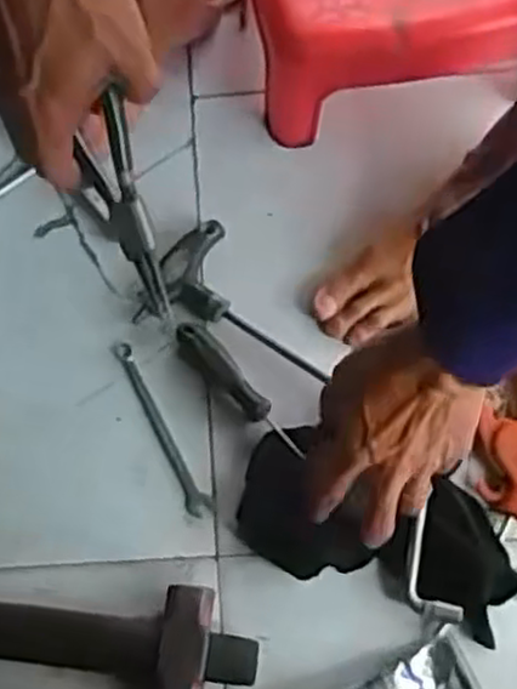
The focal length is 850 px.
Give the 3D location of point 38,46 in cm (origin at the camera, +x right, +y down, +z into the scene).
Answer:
(-10.7, -14.4, 41.6)

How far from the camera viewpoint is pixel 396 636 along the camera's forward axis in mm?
573

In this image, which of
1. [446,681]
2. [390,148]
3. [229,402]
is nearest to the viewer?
[446,681]

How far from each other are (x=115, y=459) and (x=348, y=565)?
0.626ft

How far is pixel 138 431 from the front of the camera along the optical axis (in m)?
0.637

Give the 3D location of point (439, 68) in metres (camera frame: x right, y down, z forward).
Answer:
(0.133, -0.204, 0.663)

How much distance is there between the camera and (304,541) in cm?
58.0

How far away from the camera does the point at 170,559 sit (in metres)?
0.592

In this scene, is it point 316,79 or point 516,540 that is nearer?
point 516,540

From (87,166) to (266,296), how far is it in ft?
0.765

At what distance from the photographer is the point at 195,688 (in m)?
0.531

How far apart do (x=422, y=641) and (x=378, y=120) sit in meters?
0.447

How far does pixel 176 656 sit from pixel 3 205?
1.296 feet

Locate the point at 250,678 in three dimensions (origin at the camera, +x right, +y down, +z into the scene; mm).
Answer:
(-5, 222, 549)

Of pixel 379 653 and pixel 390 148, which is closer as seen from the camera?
pixel 379 653

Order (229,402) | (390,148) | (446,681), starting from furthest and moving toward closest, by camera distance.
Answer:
(390,148) > (229,402) > (446,681)

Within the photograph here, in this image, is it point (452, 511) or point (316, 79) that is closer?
point (452, 511)

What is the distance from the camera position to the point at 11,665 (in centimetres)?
56.6

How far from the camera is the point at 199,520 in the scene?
0.606 metres

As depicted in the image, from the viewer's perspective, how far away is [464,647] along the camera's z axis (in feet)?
1.871

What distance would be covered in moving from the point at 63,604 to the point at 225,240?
0.315 m

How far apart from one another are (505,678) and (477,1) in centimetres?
49.0

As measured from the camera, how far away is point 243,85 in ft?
2.543
